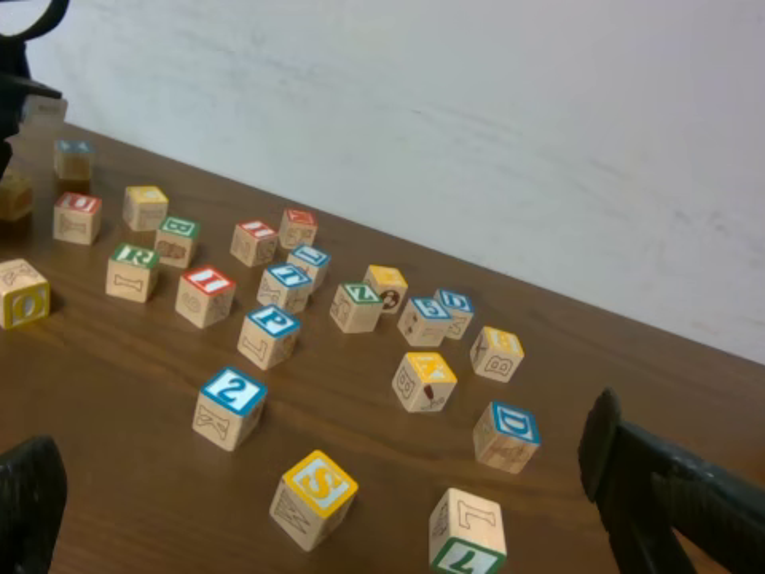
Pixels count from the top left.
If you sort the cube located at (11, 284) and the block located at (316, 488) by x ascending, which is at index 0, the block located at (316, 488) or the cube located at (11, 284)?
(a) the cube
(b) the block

a

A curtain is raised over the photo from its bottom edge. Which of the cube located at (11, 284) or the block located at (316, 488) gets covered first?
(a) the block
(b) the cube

a

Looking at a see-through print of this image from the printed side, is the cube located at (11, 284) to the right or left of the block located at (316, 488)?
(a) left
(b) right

a

